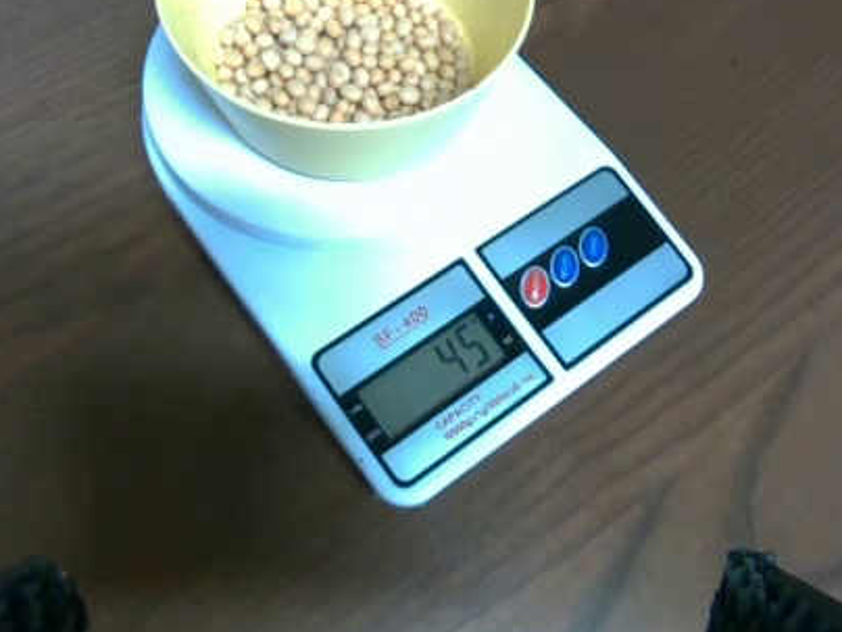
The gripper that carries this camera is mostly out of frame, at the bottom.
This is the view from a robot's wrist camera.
The side offset from the fingertips to the bowl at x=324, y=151 works out to 1 in left.
The camera sees the scale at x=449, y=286 at a depth of 10 in.
